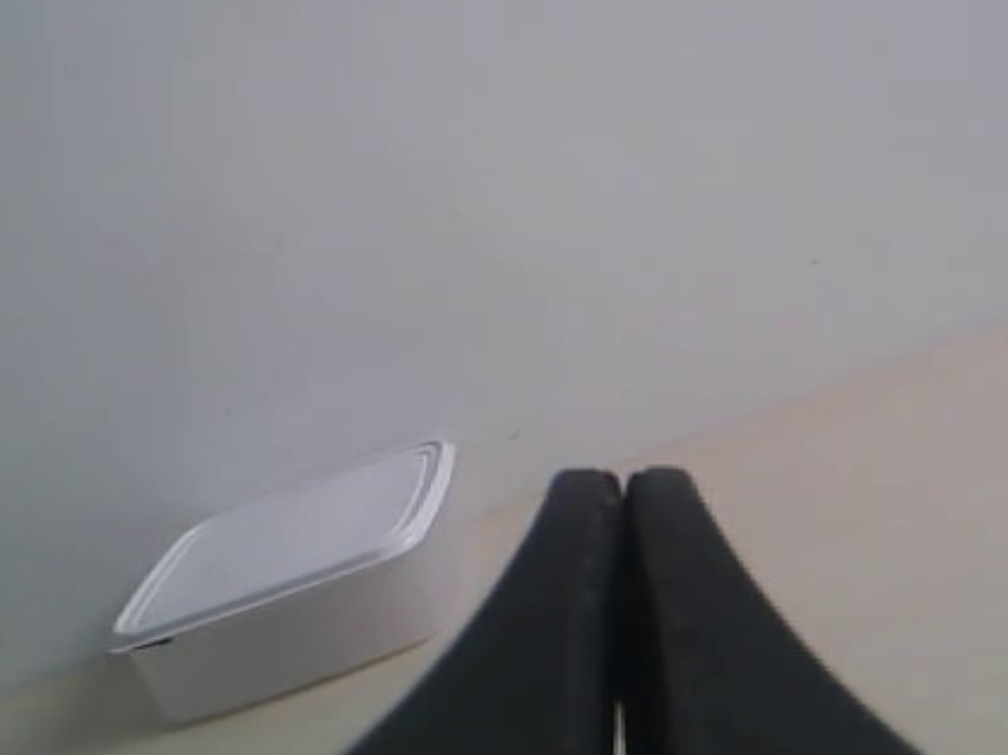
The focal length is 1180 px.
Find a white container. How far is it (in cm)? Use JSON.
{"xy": [309, 583], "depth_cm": 62.2}
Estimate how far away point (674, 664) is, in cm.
8.1
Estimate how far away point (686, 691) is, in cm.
7.7
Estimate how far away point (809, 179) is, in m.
0.68
